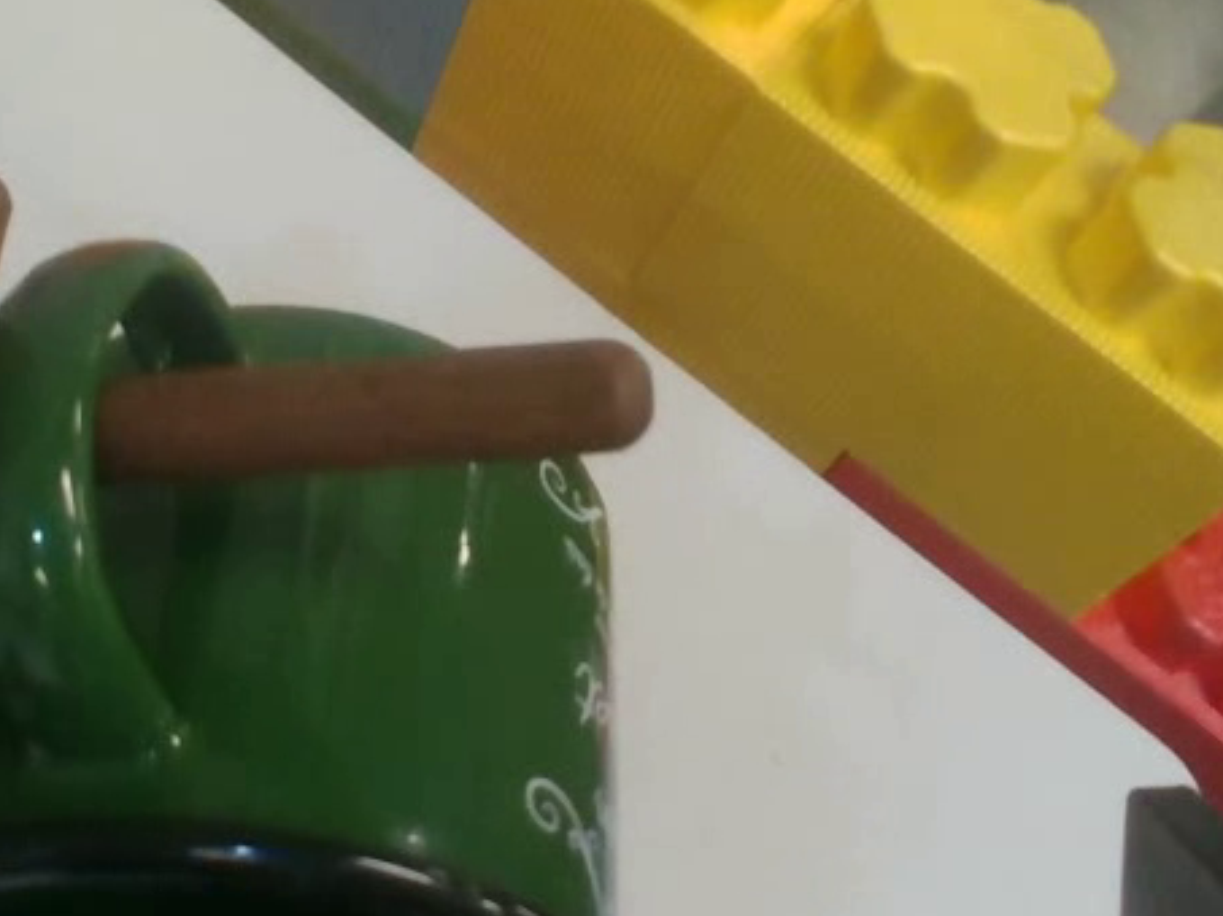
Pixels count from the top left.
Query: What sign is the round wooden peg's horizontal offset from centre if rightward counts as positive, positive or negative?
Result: negative
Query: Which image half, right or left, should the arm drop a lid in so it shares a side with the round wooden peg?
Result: left
